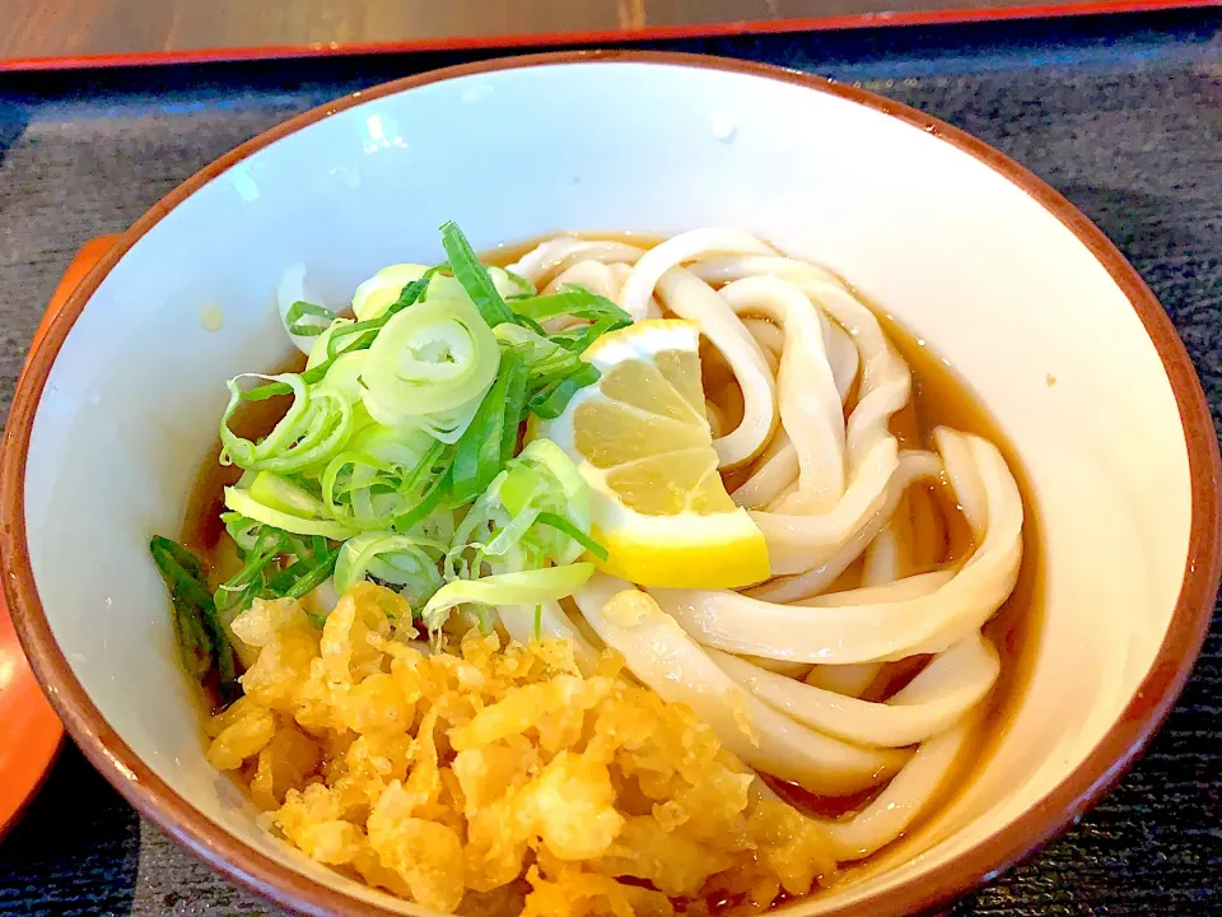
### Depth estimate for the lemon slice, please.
It's about 19.2 cm away.

